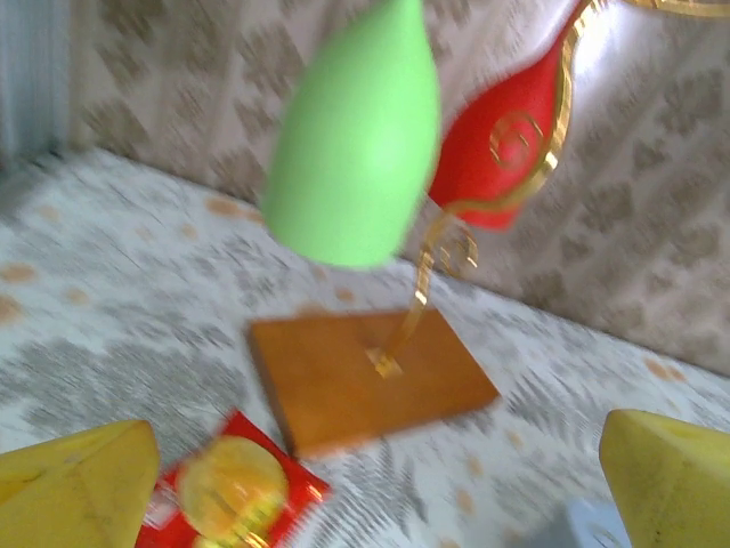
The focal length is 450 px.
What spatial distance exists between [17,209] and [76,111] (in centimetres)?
16.4

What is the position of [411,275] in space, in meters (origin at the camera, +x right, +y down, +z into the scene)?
(0.052, 0.001, 0.550)

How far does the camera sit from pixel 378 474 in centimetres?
32.2

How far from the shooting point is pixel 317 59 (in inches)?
7.44

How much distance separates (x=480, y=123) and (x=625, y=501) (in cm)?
26.6

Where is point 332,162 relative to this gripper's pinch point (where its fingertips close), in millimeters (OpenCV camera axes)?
(-17, -81, 90)

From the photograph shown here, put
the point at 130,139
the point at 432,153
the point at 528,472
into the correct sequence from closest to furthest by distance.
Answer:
the point at 432,153 → the point at 528,472 → the point at 130,139

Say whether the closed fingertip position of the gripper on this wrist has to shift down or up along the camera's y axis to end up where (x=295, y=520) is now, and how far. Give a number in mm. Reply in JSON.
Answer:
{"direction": "down", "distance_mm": 115}

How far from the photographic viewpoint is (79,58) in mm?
455

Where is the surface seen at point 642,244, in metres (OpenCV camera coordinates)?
(0.354, -0.039, 0.570)

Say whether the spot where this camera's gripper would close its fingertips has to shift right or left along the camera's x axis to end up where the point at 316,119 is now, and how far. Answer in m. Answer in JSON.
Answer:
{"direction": "left", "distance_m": 0.023}

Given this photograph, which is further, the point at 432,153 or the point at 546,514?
the point at 546,514

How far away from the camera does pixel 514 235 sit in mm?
564

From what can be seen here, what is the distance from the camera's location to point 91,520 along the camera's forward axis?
7.5 cm

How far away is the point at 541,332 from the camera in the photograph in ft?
1.866

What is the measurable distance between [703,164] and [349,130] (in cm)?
51.8

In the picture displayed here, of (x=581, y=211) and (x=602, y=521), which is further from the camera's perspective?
(x=581, y=211)

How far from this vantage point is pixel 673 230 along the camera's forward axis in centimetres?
55.7

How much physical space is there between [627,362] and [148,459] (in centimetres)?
65.1

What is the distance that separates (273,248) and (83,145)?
0.839ft

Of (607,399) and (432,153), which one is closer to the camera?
(432,153)

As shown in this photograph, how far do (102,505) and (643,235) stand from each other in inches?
24.94

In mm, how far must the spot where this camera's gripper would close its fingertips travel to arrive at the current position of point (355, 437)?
241

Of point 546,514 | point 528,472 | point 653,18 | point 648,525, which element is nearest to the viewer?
point 648,525

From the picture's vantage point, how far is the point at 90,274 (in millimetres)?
357

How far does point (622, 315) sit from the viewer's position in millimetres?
636

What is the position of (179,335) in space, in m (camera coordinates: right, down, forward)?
(-0.148, 0.047, 0.347)
